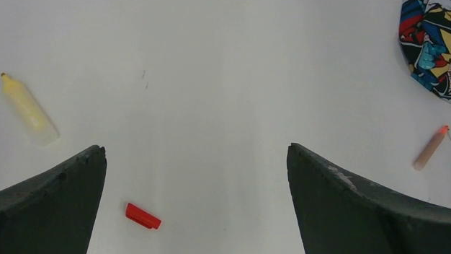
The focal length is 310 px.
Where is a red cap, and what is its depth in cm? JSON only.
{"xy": [136, 214], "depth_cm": 33.9}
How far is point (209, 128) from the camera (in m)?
0.40
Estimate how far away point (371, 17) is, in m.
0.55
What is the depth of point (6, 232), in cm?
7.2
